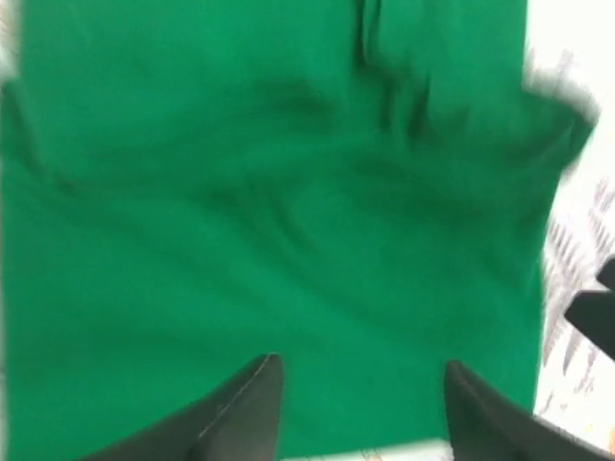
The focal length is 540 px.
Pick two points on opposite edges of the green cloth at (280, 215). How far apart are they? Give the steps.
True span ≈ 24.8 cm
Edges: (1, 224), (549, 208)
Apparent span = √((549 − 1)² + (224 − 208)²) = 548 px
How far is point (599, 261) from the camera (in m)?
0.32
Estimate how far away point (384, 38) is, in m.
0.23
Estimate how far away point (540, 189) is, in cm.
28.4
